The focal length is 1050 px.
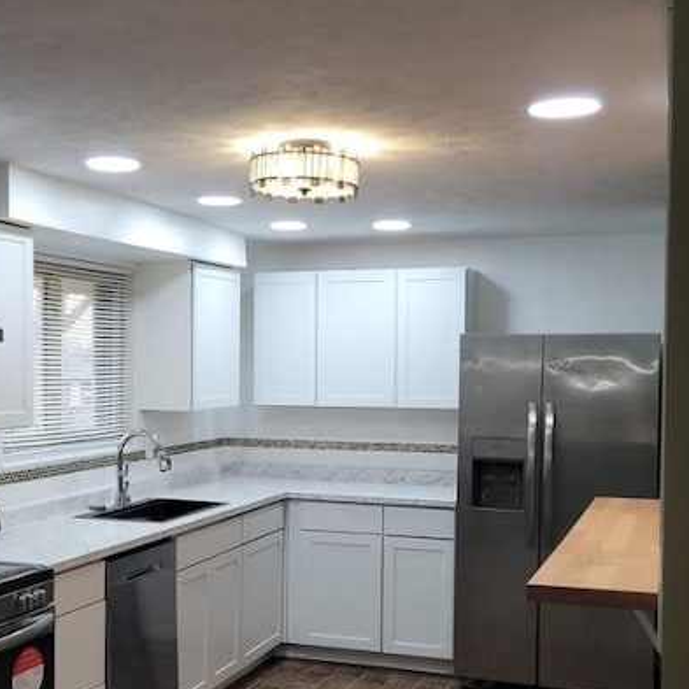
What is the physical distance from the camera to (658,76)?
272 centimetres

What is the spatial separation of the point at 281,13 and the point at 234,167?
5.44 feet

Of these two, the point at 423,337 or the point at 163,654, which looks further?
the point at 423,337

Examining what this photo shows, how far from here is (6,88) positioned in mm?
2732

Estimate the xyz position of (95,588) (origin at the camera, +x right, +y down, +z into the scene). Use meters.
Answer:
(-0.89, 0.88, 3.68)

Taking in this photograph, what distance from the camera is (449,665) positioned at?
5.38 metres

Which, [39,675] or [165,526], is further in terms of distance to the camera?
[165,526]

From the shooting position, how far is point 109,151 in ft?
11.6

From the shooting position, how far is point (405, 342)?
5795mm

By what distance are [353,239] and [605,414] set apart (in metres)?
1.87

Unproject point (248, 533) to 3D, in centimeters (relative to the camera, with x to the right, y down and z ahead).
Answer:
(-47, 93, 507)

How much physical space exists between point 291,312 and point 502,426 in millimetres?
1481

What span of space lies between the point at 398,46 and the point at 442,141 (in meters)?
1.01

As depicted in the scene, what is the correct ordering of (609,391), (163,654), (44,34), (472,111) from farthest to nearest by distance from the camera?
(609,391)
(163,654)
(472,111)
(44,34)

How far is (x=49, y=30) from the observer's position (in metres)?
2.28

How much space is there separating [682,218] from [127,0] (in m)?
1.15

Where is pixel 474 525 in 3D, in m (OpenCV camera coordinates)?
(0.63, 0.88, 5.13)

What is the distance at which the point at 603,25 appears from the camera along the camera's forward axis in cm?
232

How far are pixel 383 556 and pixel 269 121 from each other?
288 centimetres

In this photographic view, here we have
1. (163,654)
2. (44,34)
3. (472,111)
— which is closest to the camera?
(44,34)

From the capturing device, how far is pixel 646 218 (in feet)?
17.1

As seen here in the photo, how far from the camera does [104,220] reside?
434cm

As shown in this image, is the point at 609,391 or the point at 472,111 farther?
the point at 609,391
